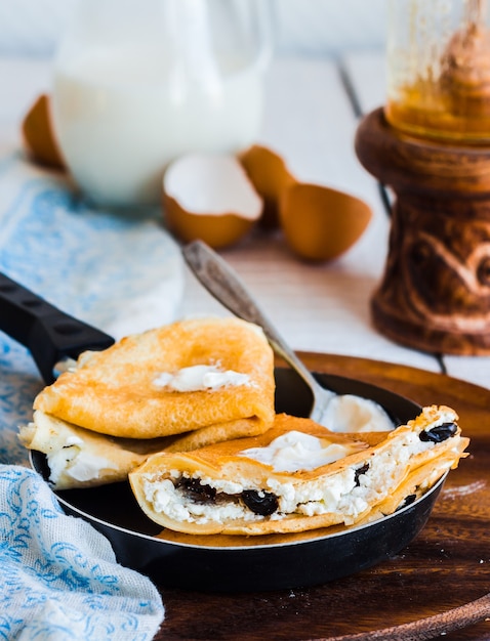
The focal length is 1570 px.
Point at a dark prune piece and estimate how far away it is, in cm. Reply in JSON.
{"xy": [439, 433], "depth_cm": 56.6}
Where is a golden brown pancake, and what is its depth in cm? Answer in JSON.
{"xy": [295, 476], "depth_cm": 54.5}
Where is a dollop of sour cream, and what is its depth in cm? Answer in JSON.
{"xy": [298, 452], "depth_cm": 56.6}
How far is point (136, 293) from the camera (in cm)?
79.2
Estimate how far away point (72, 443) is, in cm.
57.7
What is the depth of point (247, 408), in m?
0.58
